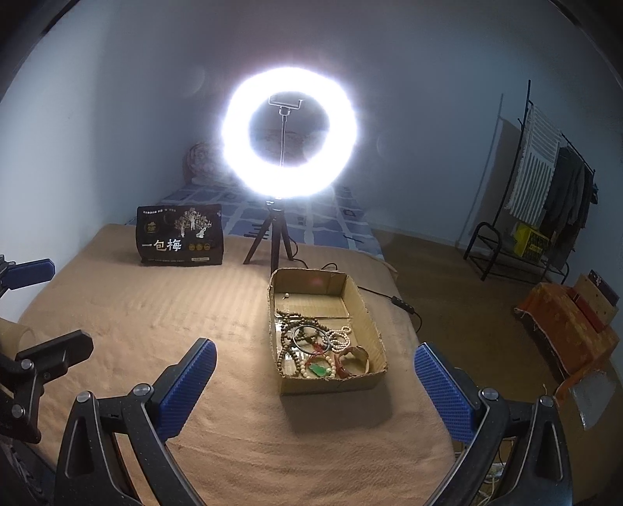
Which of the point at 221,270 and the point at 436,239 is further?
the point at 436,239

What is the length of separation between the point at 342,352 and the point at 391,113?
67.44 inches

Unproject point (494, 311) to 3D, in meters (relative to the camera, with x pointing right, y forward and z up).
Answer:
(1.146, 1.178, -0.261)

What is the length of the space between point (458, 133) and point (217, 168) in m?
1.781

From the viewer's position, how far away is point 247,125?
1.371 feet

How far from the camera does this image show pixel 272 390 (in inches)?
13.17

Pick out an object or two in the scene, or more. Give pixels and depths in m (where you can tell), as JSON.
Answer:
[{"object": "green pendant", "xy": [319, 369], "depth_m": 0.372}, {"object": "black snack bag", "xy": [179, 235], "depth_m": 0.525}, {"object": "wide reddish-brown cuff", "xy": [356, 359], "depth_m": 0.399}, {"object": "tan blanket", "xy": [187, 323], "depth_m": 0.409}, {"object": "lit ring light", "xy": [290, 143]}, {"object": "small black tripod", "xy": [277, 237], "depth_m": 0.540}]

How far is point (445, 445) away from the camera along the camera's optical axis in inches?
10.58

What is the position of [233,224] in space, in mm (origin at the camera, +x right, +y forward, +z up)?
(-286, 819, 164)

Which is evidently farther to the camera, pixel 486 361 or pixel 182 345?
pixel 486 361

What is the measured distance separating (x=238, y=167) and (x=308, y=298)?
32.4 cm

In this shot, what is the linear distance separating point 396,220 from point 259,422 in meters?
1.889

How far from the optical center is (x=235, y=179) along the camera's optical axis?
1.177 m

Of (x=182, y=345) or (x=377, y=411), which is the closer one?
(x=377, y=411)

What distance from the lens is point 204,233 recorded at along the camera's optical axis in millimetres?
542

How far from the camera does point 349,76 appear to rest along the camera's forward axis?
1.251m

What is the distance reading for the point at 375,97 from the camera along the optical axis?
133.8 centimetres

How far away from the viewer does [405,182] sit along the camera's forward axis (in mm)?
1706
